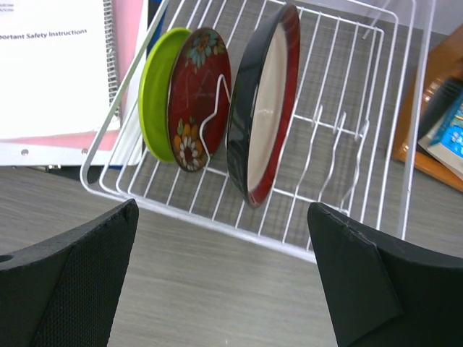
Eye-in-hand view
Query: In a selfie-style mirrored version of this photo, is the dish rack at (335, 158) on the left side?
Result: Yes
Query: Which side edge of the frame is the small lime green plate at (153, 92) closest to: right or left?
Result: Left
